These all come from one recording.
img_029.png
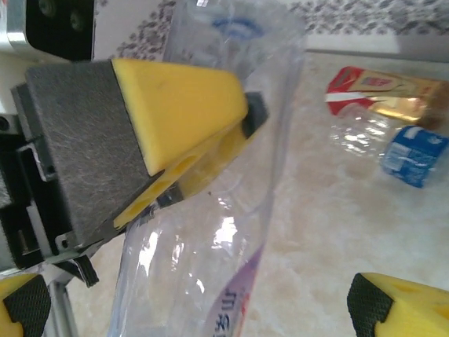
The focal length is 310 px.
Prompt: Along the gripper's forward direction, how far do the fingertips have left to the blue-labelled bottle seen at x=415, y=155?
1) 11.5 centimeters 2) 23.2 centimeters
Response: 2

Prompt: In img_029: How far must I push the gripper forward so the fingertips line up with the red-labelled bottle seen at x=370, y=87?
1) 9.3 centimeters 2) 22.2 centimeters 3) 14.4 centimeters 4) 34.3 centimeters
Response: 4

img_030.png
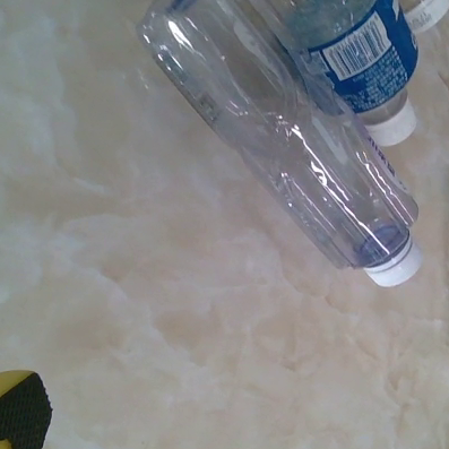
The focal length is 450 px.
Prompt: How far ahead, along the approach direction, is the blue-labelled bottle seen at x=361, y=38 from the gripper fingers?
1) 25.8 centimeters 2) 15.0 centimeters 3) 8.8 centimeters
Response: 2

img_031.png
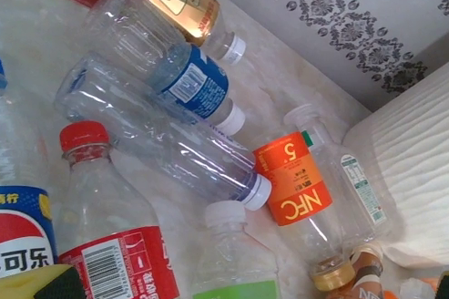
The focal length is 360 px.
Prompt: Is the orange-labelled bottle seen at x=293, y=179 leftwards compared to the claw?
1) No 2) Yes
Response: 1

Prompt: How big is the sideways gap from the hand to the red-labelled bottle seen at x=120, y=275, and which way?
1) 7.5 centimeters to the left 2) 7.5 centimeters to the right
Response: 1

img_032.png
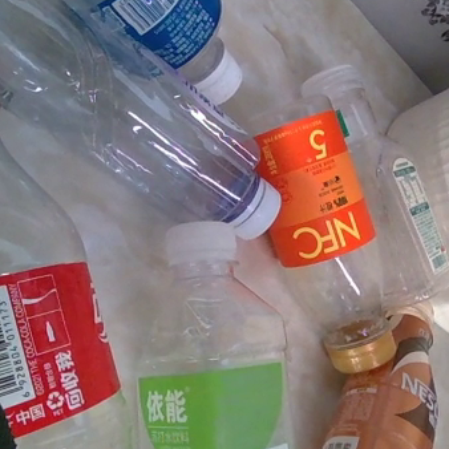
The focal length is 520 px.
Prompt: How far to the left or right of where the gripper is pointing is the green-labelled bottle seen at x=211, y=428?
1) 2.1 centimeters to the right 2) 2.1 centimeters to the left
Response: 2

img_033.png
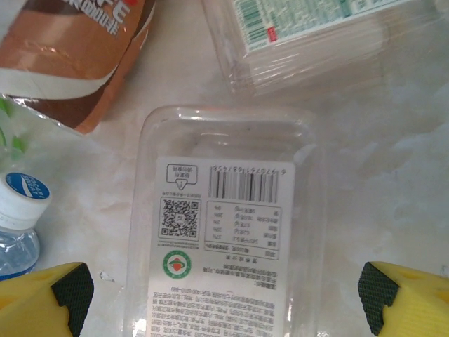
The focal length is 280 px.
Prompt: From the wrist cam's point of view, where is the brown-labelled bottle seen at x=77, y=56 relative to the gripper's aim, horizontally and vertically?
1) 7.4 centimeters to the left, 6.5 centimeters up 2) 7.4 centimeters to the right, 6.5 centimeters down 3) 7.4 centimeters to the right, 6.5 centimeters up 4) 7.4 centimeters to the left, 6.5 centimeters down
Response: 1

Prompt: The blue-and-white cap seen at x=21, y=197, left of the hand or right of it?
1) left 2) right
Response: 1

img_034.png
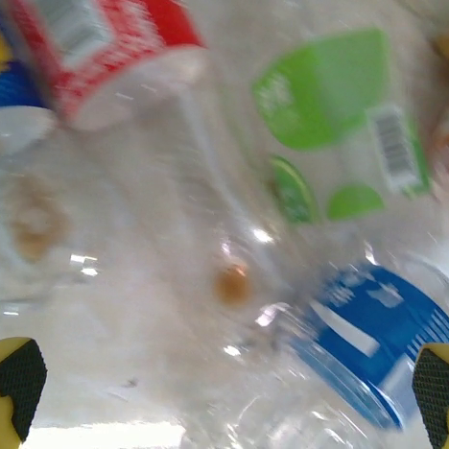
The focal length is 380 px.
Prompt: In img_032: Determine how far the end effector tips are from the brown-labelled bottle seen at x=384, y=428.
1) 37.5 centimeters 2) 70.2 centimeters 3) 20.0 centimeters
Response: 3

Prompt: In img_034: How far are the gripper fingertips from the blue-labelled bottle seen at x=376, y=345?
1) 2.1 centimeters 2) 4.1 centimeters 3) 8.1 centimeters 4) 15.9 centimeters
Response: 3

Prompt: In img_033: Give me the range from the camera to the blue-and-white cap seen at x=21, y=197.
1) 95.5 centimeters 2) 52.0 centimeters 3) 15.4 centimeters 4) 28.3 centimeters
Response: 3

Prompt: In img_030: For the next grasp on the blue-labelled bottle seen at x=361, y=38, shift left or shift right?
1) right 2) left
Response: 1

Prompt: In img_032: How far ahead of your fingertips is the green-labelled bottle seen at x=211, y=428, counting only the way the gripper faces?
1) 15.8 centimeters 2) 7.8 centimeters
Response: 2

